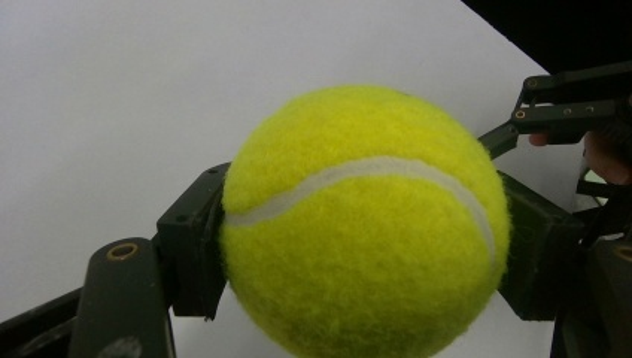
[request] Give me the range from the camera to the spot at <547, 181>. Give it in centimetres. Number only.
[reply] 29.1
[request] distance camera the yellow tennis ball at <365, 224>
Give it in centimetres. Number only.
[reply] 5.8
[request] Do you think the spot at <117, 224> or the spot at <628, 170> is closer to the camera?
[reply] spot at <117, 224>
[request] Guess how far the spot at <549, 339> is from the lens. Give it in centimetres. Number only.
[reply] 23.1
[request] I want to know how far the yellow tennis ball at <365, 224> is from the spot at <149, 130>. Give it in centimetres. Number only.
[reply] 17.1
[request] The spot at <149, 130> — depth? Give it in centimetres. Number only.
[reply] 18.7
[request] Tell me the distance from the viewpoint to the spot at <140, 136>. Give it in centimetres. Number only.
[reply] 18.4
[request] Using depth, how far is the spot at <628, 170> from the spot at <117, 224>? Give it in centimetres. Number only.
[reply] 29.7
